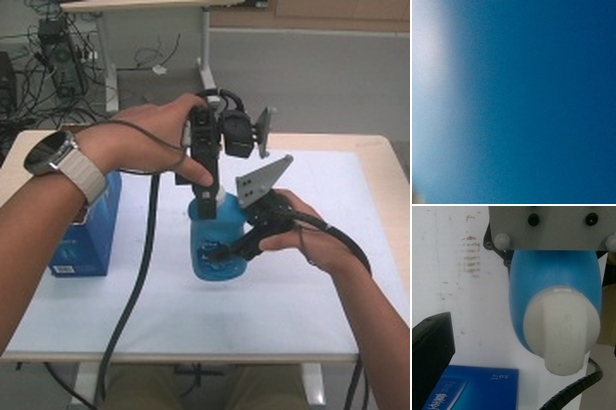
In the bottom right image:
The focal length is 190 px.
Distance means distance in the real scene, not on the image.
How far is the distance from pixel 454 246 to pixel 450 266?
0.123 feet

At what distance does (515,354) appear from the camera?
37.7 cm

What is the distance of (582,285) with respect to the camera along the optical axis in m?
0.084

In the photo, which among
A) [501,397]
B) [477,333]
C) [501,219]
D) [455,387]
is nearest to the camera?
[501,219]

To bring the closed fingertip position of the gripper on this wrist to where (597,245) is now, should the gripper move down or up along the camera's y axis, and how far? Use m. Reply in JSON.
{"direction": "up", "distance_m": 0.032}

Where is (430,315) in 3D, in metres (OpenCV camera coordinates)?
(-0.166, 0.014, 0.368)

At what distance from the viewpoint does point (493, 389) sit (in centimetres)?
32.3

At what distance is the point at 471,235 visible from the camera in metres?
0.324

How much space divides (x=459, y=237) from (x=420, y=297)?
0.458 feet

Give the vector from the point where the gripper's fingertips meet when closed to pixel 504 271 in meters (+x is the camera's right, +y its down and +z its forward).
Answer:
(-0.028, -0.075, 0.223)

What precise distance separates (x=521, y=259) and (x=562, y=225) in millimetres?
32

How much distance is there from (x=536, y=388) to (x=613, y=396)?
100.8 cm

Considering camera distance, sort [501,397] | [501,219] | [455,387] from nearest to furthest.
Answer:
[501,219] → [501,397] → [455,387]

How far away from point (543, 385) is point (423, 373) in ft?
1.201

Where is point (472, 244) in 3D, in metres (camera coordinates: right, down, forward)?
(-0.073, -0.112, 0.328)

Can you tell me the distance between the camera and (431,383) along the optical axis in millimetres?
75

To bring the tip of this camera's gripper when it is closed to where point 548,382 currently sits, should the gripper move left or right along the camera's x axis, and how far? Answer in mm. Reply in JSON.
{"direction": "right", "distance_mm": 62}

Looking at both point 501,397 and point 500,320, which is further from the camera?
point 500,320

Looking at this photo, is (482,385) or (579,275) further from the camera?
(482,385)

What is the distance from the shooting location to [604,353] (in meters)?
1.036

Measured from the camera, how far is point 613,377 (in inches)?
43.17

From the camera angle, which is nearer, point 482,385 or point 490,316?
point 482,385

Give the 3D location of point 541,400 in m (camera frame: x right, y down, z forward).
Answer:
(0.061, 0.203, 0.403)

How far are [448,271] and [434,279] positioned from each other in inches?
1.32

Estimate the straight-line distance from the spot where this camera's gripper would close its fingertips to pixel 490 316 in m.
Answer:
0.253

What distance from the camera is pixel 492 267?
13.22 inches

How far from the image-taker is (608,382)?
111.0cm
